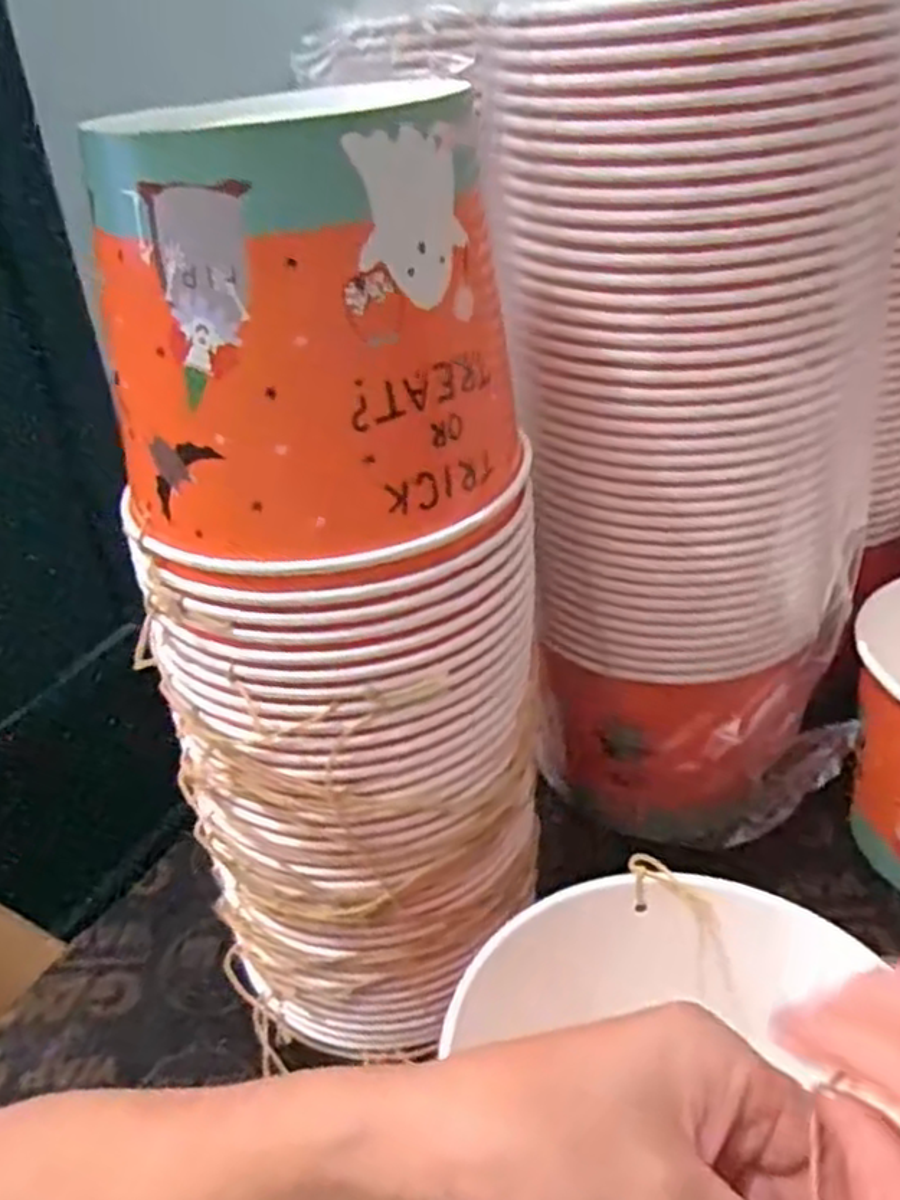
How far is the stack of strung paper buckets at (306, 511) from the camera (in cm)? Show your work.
Edges: (281, 91), (392, 1059)
True size ~ 42.0 cm
Size in the image = sqrt((392 - 281)**2 + (1059 - 91)**2) = 974 px
Focal length ~ 920 px
Depth = focal length * true size / size in the image = 920 * 42.0 / 974 = 39.7 cm
